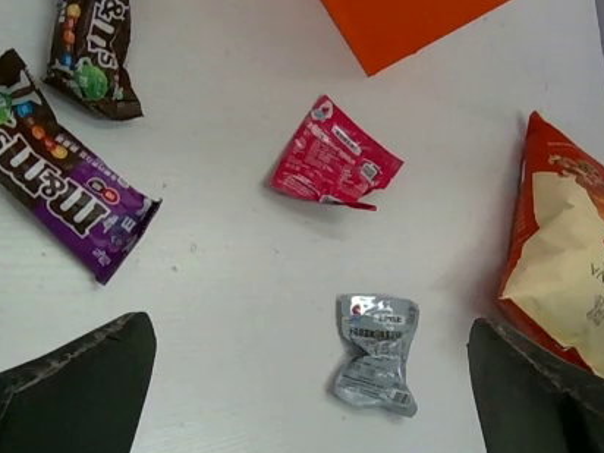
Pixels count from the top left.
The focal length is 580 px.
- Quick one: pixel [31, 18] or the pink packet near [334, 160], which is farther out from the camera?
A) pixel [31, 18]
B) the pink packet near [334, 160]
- B
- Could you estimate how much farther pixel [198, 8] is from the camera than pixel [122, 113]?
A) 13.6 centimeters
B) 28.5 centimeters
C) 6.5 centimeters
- C
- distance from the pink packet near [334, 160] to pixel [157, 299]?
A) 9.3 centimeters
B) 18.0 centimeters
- B
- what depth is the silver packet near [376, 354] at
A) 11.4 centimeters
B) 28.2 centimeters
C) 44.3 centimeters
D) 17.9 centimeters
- C
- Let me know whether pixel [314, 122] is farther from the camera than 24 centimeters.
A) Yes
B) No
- A
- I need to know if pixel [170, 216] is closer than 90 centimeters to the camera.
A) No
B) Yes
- B
